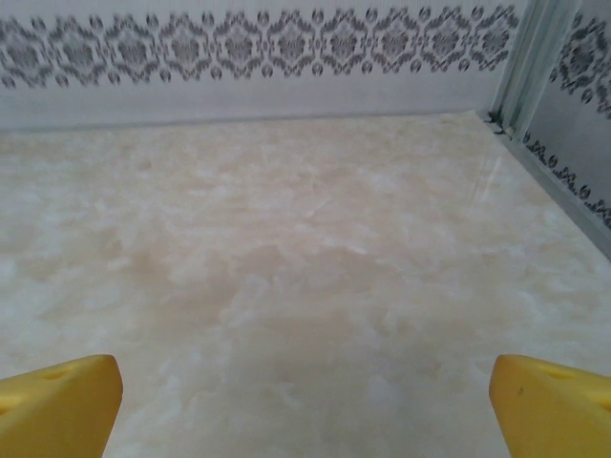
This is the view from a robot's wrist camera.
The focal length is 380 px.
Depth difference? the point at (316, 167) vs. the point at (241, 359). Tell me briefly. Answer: About 148 mm.
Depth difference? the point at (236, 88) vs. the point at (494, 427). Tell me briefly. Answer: About 264 mm.
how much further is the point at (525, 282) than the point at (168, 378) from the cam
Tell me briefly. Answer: About 48 mm.
